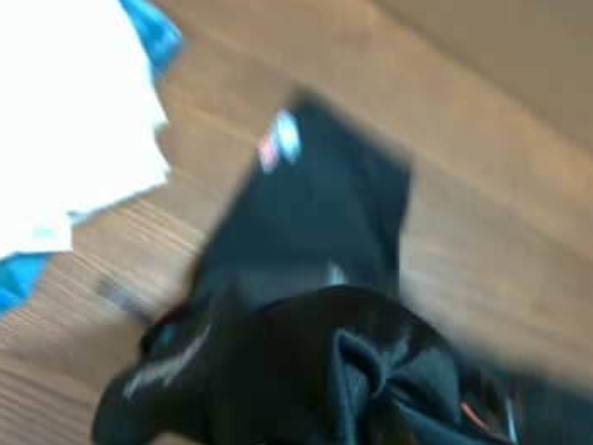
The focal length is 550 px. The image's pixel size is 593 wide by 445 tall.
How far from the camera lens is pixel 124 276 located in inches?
20.07

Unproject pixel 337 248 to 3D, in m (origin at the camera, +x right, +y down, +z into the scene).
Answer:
(0.042, 0.026, 0.556)

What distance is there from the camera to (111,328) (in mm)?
494

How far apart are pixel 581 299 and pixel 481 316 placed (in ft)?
0.49

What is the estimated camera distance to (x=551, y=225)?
0.67 meters

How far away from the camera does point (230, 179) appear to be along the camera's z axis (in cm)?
56.5

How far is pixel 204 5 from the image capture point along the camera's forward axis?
2.020 ft

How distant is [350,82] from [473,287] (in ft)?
0.91

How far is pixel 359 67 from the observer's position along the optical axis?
0.65 m

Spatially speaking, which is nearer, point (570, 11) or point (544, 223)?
point (570, 11)

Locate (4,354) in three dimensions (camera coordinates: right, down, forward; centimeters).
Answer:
(-23.2, 10.5, 46.7)

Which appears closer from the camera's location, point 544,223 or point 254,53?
point 254,53

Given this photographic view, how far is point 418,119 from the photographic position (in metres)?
0.66

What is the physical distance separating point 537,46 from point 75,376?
0.60 m

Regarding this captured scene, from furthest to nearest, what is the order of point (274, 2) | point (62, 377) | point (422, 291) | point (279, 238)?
point (274, 2)
point (422, 291)
point (279, 238)
point (62, 377)

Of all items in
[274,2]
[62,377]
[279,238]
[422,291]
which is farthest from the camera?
[274,2]

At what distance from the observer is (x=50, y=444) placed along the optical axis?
45.8cm

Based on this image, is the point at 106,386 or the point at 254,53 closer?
the point at 106,386

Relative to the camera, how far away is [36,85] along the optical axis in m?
0.45

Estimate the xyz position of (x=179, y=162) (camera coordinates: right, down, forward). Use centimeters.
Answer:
(-11.4, -6.0, 55.5)

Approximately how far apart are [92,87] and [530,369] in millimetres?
528

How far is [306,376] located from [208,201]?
470 mm

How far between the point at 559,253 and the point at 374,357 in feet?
2.10
